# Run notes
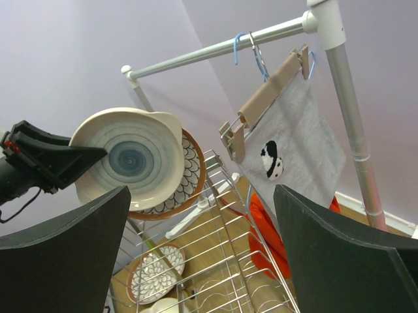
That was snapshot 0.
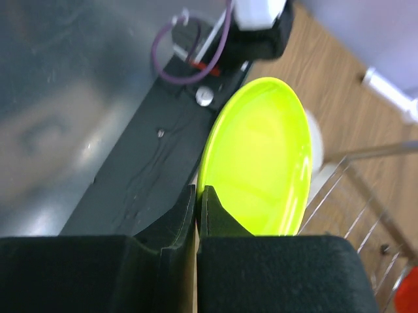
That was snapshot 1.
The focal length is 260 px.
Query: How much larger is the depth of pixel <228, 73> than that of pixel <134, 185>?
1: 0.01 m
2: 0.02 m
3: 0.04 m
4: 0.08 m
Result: 4
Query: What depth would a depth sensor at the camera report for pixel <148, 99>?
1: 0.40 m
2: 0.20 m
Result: 1
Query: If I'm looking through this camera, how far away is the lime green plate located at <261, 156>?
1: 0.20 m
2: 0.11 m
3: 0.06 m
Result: 1
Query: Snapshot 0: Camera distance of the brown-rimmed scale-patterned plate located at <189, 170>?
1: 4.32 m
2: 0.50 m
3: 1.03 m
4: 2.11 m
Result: 2
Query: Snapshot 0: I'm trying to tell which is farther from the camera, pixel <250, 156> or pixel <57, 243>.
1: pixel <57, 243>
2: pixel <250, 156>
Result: 2
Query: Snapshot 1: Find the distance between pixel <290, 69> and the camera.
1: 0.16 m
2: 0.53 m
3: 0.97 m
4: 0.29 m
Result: 2
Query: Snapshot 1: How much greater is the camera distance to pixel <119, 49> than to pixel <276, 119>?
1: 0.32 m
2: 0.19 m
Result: 2
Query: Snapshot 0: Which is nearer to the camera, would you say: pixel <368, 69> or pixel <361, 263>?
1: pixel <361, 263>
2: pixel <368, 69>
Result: 1
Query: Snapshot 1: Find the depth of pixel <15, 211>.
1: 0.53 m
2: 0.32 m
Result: 2
